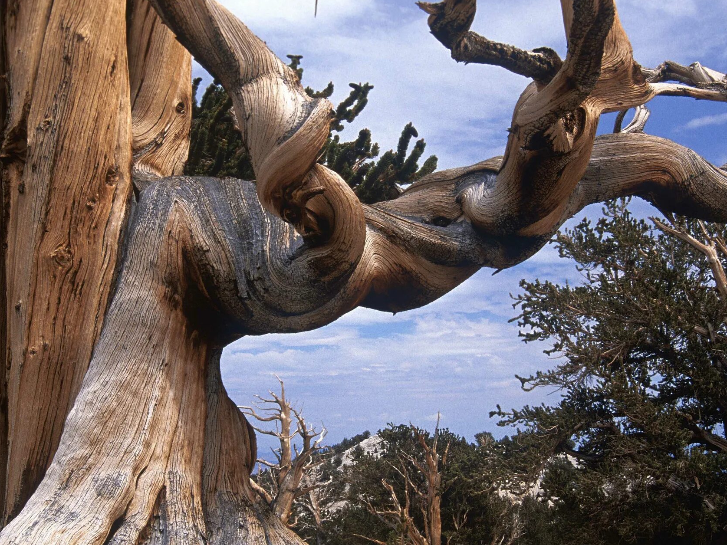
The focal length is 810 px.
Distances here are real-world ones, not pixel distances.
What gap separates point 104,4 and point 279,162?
7.11 ft

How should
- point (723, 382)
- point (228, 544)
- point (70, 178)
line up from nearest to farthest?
point (228, 544), point (70, 178), point (723, 382)

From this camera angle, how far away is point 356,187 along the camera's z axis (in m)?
8.04

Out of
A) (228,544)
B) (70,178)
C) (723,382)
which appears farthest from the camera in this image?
(723,382)

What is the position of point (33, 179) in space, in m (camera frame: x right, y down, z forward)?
(-1.72, -0.48, 4.26)

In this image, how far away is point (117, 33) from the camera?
4683mm

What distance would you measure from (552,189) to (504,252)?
0.52 m

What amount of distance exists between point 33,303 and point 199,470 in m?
1.22

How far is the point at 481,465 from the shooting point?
972 cm

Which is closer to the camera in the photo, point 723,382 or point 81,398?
point 81,398

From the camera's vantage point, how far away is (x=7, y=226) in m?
4.45

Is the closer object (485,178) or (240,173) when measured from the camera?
(485,178)

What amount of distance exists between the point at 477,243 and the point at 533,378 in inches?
206

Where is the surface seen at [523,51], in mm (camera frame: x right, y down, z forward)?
(700, -963, 3597)

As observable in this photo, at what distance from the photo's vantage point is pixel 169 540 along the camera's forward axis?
10.9 feet

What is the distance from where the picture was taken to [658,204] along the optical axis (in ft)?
15.7

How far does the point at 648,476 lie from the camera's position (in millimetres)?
7732

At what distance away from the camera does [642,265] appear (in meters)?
9.30

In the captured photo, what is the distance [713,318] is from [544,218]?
5.20 metres

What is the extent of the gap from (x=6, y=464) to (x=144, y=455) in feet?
4.47

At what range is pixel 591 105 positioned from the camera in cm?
387

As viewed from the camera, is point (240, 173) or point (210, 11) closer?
point (210, 11)

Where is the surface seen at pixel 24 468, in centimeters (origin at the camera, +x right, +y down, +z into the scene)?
(-170, 99, 402)
